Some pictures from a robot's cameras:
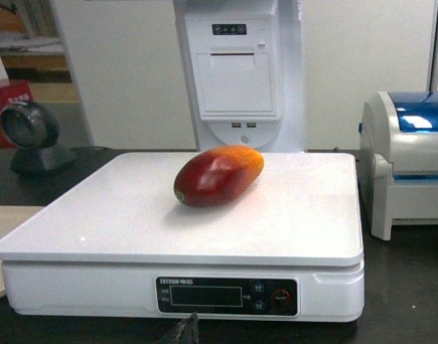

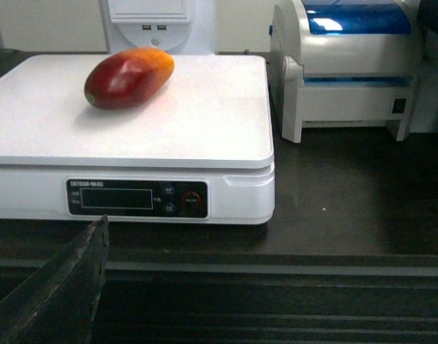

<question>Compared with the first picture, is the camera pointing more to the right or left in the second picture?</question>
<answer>right</answer>
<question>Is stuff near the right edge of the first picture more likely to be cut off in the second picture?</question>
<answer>no</answer>
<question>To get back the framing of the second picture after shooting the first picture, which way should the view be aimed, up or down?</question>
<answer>down</answer>
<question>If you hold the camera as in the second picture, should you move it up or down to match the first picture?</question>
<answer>up</answer>
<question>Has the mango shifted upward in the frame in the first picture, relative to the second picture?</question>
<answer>no</answer>
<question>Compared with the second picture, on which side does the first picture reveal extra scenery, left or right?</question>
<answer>left</answer>
